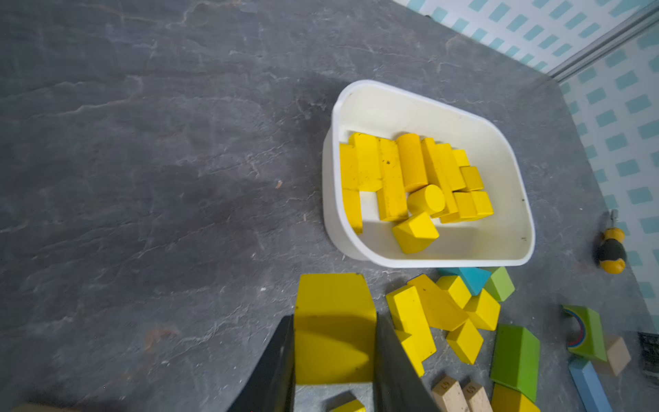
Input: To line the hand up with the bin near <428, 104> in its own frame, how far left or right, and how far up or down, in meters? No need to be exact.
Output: It's 0.10 meters right and 0.06 meters up in the gripper's frame.
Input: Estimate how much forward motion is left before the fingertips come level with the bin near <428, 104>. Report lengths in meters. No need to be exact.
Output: Around 0.20 meters to go.
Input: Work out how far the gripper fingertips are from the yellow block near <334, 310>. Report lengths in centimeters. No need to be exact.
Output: Around 2 centimeters, I'd say.
